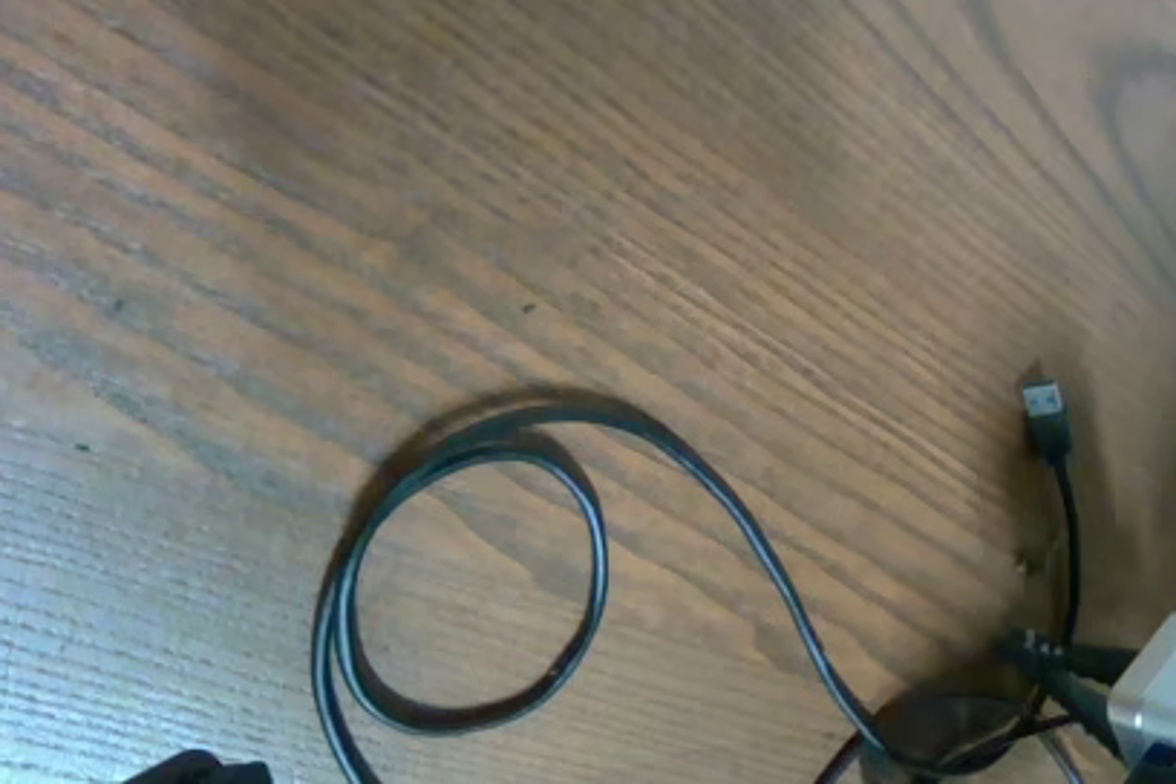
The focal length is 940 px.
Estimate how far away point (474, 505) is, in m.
0.254
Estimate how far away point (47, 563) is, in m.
0.208
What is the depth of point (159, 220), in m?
0.208
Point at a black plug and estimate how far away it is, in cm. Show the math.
Pixel: (1050, 422)
Edge pixels: (1041, 382), (1055, 465)
Apparent size = √((1055 - 1041)² + (465 - 382)²) = 84 px
Real size ≈ 3.3 cm
Distance from the camera = focal length × real size / apparent size = 940 × 3.3 / 84 = 36.9 cm
